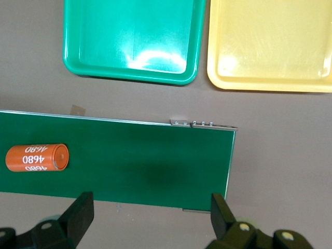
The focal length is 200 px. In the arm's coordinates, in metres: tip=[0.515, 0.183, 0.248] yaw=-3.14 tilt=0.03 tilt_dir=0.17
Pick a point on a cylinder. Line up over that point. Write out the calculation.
Cylinder: at (37, 158)
Going straight down, the gripper lands at: (163, 146)
Offset right in the picture ≈ -0.202 m
Offset up in the picture ≈ -0.009 m
Picture right, in the arm's axes = (cos(yaw), sin(yaw)) = (cos(-3.14), sin(-3.14)) = (-1.000, -0.002)
Picture up, in the arm's axes = (-sin(yaw), cos(yaw)) = (0.002, -1.000)
Move = offset right · picture right + offset up · picture up = -0.202 · (-1.000, -0.002) + (-0.009) · (0.002, -1.000) = (0.202, 0.009) m
Goal = tip + move = (0.515, 0.183) + (0.202, 0.009) = (0.717, 0.192) m
Distance to move = √(0.202² + 0.009²) = 0.202 m
Lined up to begin with (within 0.02 m)? 0.202 ≥ 0.02, so no
